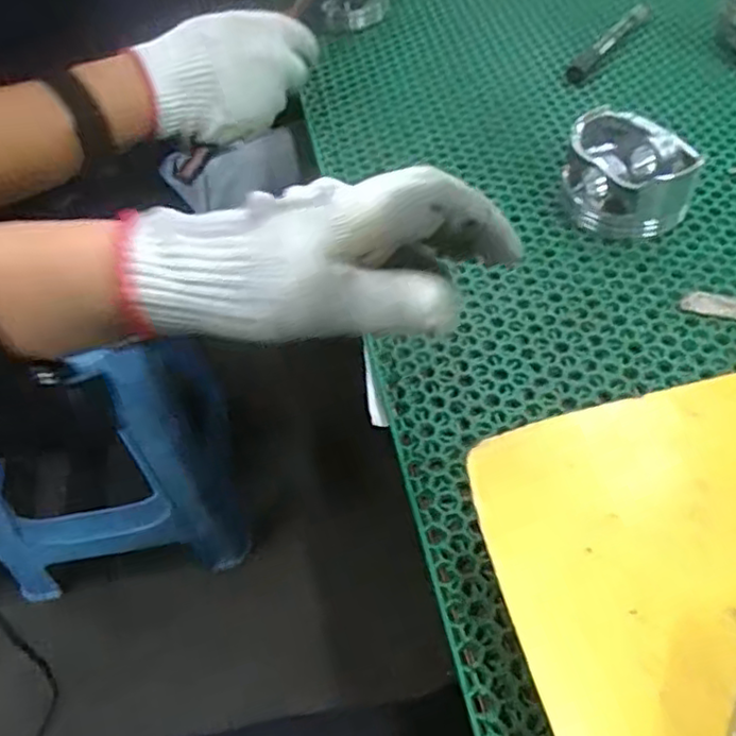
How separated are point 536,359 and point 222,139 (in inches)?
11.77

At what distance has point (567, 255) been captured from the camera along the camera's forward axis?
1.542 ft

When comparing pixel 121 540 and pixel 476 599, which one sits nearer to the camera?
pixel 476 599

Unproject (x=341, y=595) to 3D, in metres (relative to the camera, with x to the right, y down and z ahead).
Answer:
(-0.042, 0.370, 1.070)

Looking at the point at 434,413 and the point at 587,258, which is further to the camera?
the point at 587,258

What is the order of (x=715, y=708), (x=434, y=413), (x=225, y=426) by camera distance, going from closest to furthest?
1. (x=715, y=708)
2. (x=434, y=413)
3. (x=225, y=426)

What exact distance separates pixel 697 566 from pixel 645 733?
0.069m

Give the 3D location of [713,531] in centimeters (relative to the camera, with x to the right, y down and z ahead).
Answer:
(13.9, 6.7, 26.8)

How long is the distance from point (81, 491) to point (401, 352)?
0.726 metres

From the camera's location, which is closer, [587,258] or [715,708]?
[715,708]

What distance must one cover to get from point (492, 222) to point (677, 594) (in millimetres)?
166

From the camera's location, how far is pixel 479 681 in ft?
0.965

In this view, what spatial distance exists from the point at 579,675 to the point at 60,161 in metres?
0.440

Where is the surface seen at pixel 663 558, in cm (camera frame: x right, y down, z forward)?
(11.7, 7.6, 26.2)

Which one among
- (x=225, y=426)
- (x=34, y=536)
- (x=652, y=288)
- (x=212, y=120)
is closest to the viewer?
(x=652, y=288)

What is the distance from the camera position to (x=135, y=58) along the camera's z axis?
19.34 inches

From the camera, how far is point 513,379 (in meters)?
0.402

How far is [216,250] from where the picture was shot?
268mm

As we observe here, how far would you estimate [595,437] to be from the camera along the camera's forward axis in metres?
0.297

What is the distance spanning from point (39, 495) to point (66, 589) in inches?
7.77

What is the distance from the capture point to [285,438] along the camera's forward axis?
1.122 meters

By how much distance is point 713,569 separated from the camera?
0.846 feet

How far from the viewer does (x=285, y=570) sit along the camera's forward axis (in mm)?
1085
